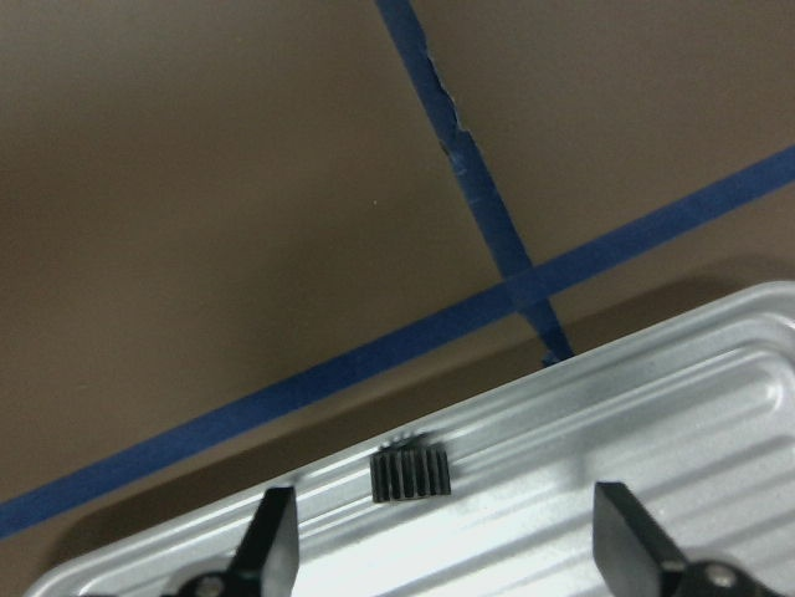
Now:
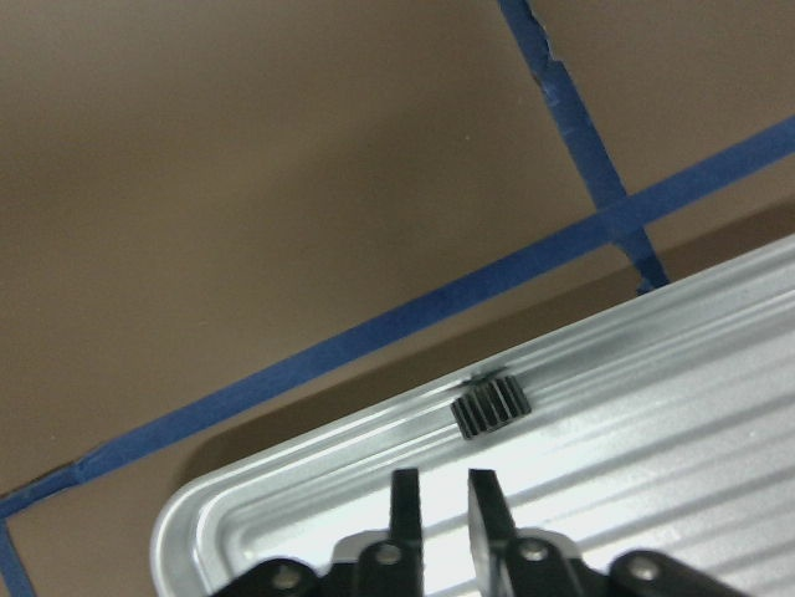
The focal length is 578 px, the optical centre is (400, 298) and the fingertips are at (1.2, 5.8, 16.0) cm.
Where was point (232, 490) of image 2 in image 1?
[106, 577]
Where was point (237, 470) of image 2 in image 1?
[110, 554]
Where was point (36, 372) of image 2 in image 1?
out of view
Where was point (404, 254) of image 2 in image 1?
[307, 318]
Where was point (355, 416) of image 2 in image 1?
[254, 490]
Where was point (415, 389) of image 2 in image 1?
[323, 460]
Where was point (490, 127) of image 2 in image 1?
[398, 193]
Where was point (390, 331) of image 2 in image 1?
[289, 399]
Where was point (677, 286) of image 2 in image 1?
[585, 357]
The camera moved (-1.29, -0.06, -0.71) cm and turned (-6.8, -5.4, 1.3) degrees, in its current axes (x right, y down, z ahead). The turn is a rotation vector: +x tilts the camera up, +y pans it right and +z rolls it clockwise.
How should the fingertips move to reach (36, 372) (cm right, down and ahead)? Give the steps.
Same point in image 1: out of view, so can't triangulate
Depth by eye ≈ 20.6 cm
Right of the camera = (x - centre x) * depth / focal length = (36 - 400) * 20.6 / 578 = -13.0 cm
Down from the camera = (y - centre y) * depth / focal length = (372 - 298) * 20.6 / 578 = 2.6 cm
From the fingertips = (right, down, depth) - fingertips = (-13.0, 2.6, 20.6) - (1.2, 5.8, 16.0) = (-14.2, -3.2, 4.6) cm
Between the fingers? no
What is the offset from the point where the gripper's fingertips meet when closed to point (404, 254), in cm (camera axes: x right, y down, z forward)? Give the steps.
Same point in image 1: (307, 318)
Lens distortion: small
With the camera's turn undone = (307, 318) rotated by (6.8, 5.4, -1.3) degrees = (362, 251)
Shift in x = 362 - 404 = -42 px
Pixels from centre = 362 - 400 = -38 px
Depth = (focal length * move right - pixels from centre * move ahead) / shift = (578 * (-1.29) - (-38) * (-0.71)) / (-42) = (-745.62 - 26.98) / (-42) = -772.6 / (-42) = 18.4 cm
Right of the camera = (x - centre x) * depth / focal length = (404 - 400) * 18.4 / 578 = 0.1 cm
Down from the camera = (y - centre y) * depth / focal length = (254 - 298) * 18.4 / 578 = -1.4 cm
From the fingertips = (right, down, depth) - fingertips = (0.1, -1.4, 18.4) - (1.2, 5.8, 16.0) = (-1.1, -7.2, 2.4) cm
Between the fingers? no
